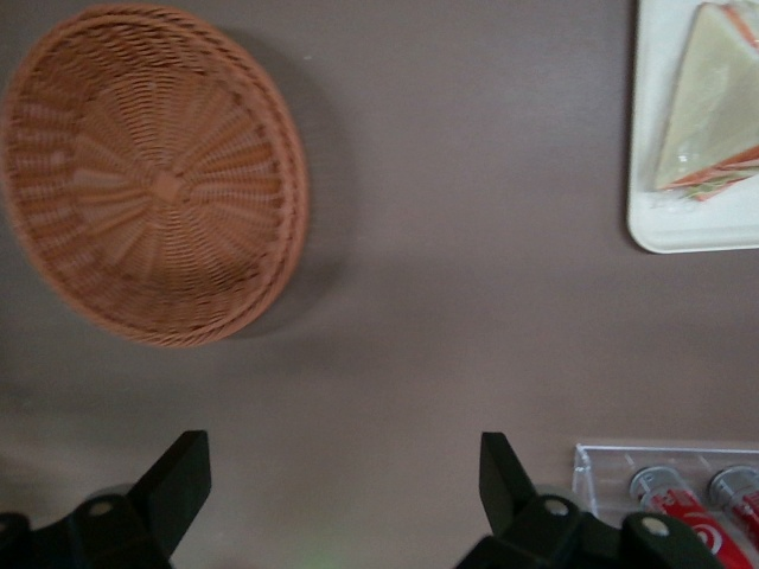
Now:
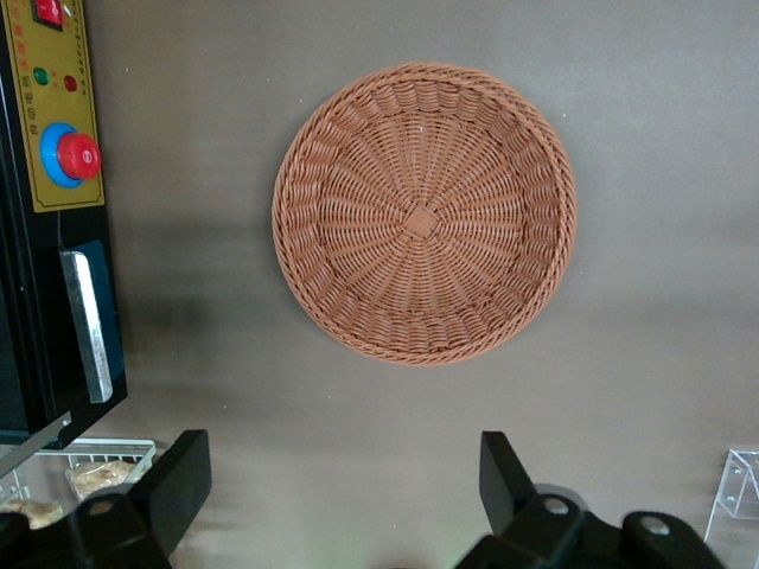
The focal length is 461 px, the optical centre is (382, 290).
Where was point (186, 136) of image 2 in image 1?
out of view
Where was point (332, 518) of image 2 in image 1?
hidden
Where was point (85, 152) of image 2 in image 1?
out of view
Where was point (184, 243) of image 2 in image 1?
out of view
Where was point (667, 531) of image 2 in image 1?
on the gripper
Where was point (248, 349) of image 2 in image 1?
[36, 340]
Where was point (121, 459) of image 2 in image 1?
out of view
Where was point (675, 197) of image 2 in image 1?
[448, 141]
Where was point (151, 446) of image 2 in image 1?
out of view
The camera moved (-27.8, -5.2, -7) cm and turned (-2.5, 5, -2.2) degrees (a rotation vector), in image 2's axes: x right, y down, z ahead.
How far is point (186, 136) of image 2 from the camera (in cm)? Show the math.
Same point in image 1: out of view, so can't triangulate
Estimated depth ≈ 48.7 cm
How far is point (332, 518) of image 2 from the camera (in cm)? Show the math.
Same point in image 1: hidden, so can't triangulate
Estimated depth ≈ 62.8 cm
